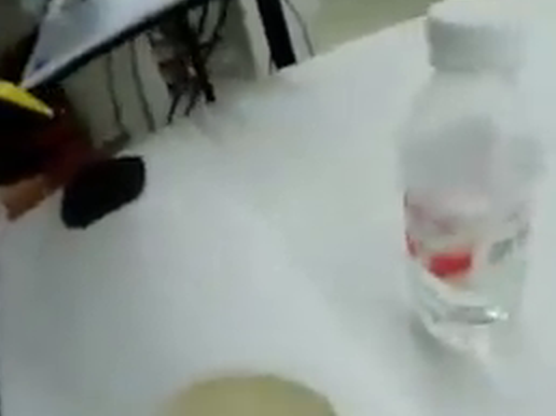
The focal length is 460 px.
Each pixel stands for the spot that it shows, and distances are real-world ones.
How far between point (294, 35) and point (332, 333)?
1.895 meters

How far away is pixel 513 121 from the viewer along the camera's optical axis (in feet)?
0.458

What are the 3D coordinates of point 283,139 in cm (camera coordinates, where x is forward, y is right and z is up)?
(42.5, 0.4, 6.5)

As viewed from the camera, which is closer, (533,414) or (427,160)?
(427,160)

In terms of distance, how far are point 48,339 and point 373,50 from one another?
469 mm

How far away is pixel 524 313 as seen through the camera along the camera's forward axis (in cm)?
22.7

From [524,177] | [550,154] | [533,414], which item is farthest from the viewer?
[550,154]

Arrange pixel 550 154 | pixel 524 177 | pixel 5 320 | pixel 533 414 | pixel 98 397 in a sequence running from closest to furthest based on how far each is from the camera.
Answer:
pixel 524 177 → pixel 533 414 → pixel 98 397 → pixel 550 154 → pixel 5 320

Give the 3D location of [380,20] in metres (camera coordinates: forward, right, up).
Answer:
(2.569, 0.597, 1.164)

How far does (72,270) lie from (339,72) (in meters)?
0.353

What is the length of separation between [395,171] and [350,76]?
18.2 centimetres

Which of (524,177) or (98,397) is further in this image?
(98,397)

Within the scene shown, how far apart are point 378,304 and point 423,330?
33 millimetres

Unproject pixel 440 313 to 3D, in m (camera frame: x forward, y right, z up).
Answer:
(0.209, 0.080, -0.052)

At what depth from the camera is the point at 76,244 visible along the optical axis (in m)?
0.401

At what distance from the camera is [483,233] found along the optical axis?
158mm

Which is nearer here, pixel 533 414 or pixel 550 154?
pixel 533 414

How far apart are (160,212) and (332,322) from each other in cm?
20.1

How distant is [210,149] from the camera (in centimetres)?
45.0

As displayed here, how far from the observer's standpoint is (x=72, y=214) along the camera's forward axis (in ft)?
1.376

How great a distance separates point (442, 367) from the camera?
0.221 meters

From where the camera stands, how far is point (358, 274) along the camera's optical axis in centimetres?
28.5

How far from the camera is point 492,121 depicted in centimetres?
13.8
